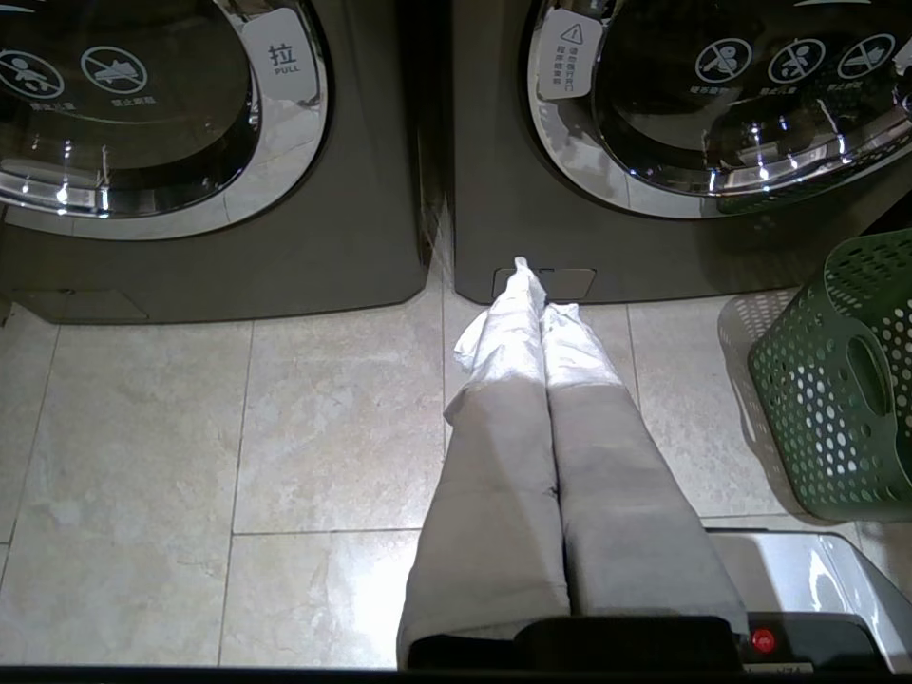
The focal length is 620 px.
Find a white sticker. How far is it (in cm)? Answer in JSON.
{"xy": [571, 31], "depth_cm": 56.9}
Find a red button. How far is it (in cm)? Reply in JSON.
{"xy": [761, 637], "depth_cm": 71.3}
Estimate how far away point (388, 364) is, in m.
1.099
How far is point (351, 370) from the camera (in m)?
1.093
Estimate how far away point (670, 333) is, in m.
1.134
